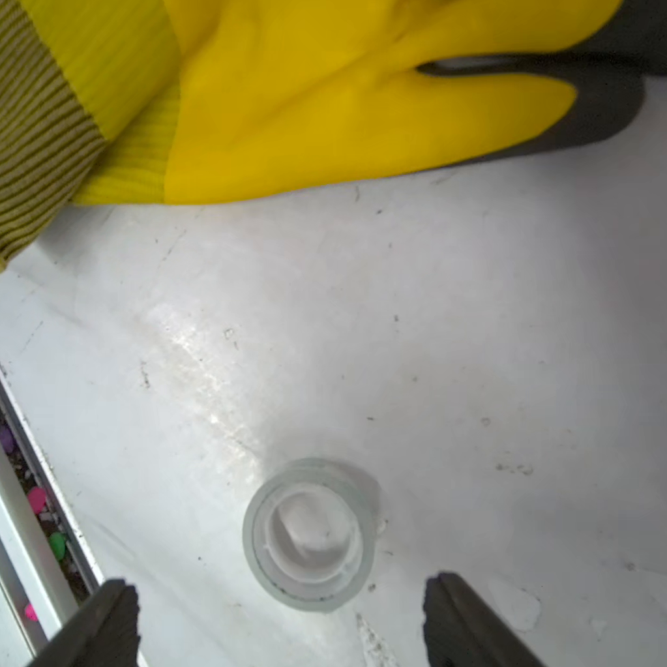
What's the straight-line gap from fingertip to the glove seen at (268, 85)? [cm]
That's about 12.9 centimeters.

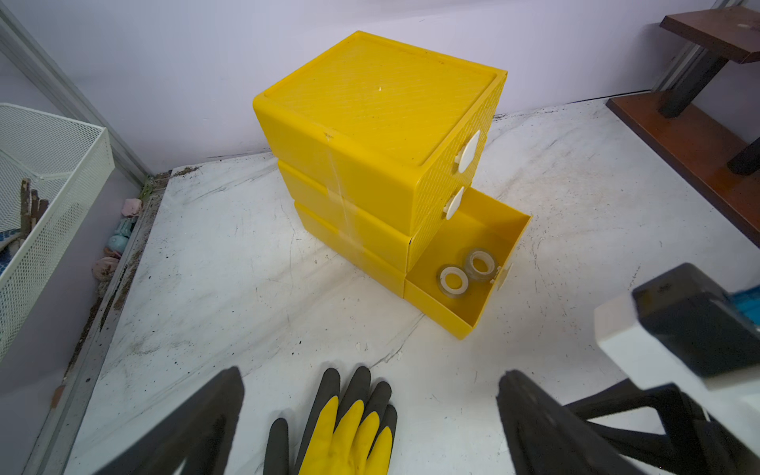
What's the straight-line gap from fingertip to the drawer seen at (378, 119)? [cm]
That's about 21.9 centimeters.

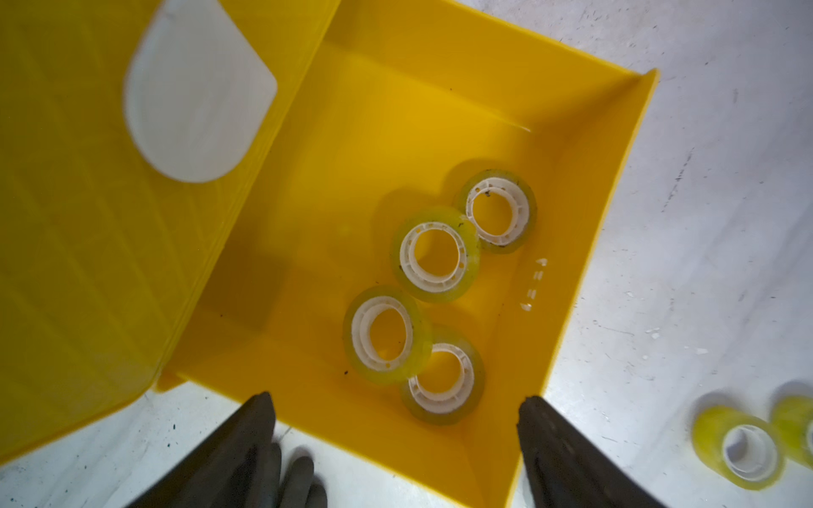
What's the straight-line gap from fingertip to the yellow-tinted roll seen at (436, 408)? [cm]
That's about 7.3 centimeters.

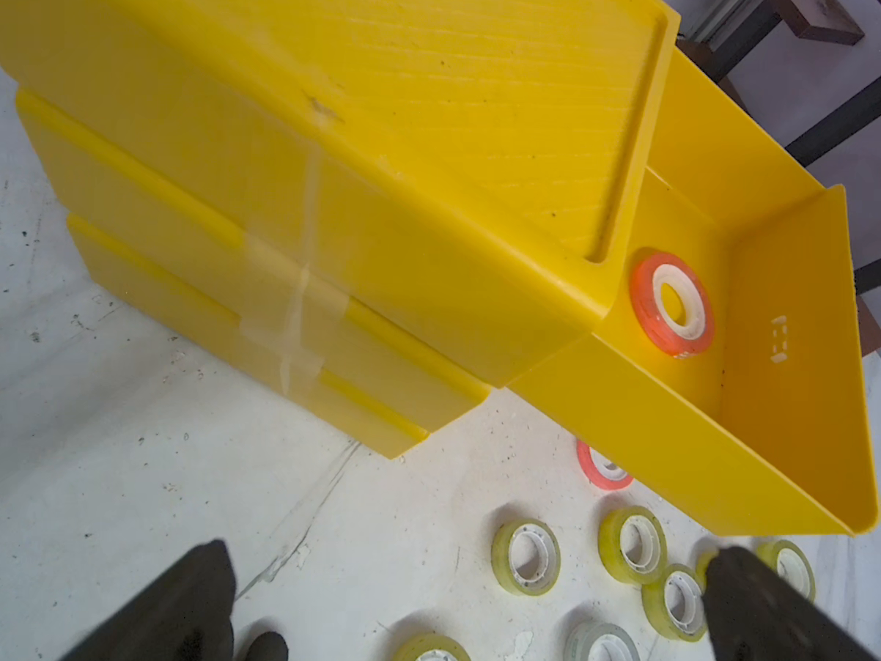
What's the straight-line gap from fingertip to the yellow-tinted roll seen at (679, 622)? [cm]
That's about 33.8 centimeters.

